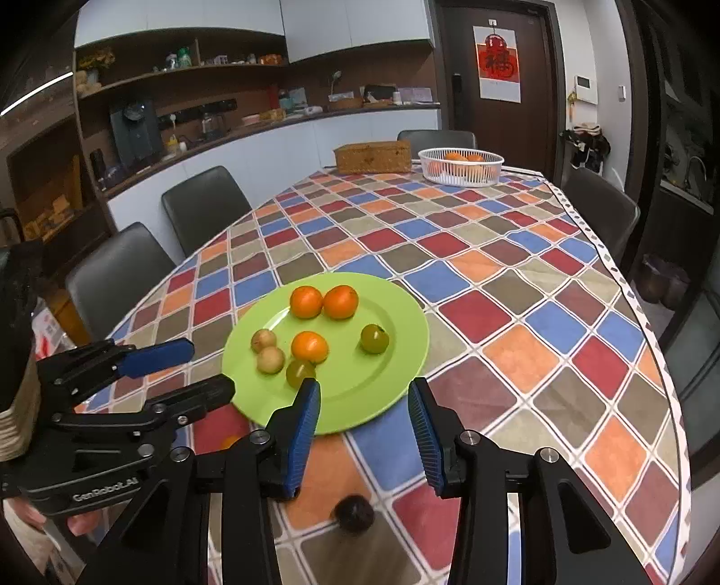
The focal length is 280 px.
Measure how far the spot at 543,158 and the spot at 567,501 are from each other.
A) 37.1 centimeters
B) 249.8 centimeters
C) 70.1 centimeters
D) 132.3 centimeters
B)

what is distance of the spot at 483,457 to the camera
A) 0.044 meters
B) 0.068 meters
B)

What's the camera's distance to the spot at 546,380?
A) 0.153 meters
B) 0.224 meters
B)

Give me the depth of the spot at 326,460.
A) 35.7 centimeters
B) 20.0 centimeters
B)

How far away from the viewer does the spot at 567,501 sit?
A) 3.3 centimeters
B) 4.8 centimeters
B)

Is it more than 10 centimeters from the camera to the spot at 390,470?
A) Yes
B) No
A)

